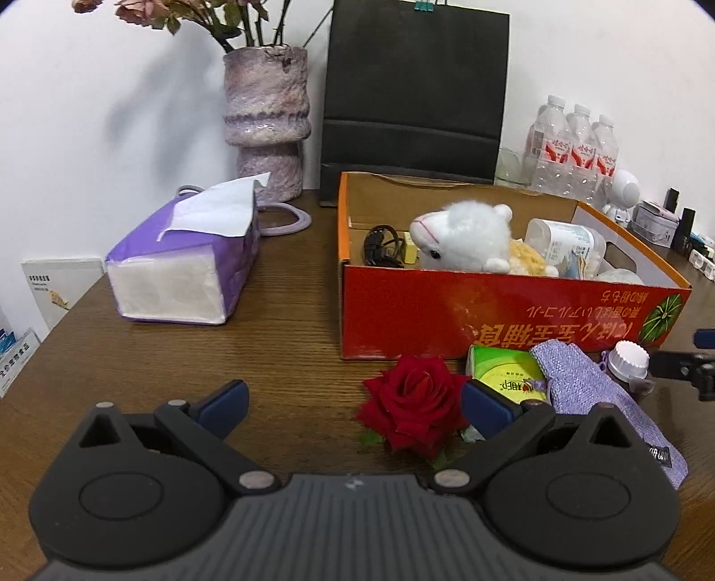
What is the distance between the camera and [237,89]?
37.5 cm

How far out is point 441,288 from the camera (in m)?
0.18

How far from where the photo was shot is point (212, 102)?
0.48 metres

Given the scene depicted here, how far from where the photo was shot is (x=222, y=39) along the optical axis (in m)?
0.33

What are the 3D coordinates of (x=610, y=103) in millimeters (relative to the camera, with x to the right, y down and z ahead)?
(519, -400, 438)

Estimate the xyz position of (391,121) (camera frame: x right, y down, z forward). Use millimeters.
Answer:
(50, -250, 417)

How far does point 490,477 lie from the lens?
0.198 feet

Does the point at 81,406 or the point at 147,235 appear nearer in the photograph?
the point at 81,406

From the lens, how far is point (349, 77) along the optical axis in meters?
0.38

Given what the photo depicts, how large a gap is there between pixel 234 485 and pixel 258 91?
0.46 metres

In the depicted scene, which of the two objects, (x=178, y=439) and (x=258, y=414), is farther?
(x=258, y=414)

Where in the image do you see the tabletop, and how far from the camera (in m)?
(277, 340), 0.235 m

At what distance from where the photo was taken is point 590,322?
20.5cm

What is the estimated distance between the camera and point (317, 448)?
165mm

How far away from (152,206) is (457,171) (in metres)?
0.60

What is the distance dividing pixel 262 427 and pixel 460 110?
45.1cm

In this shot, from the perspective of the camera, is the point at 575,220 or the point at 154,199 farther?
the point at 154,199

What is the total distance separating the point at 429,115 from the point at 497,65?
131mm

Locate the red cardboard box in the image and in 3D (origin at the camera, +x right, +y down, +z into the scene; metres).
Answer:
[492,313], at (0.085, 0.008, 0.195)
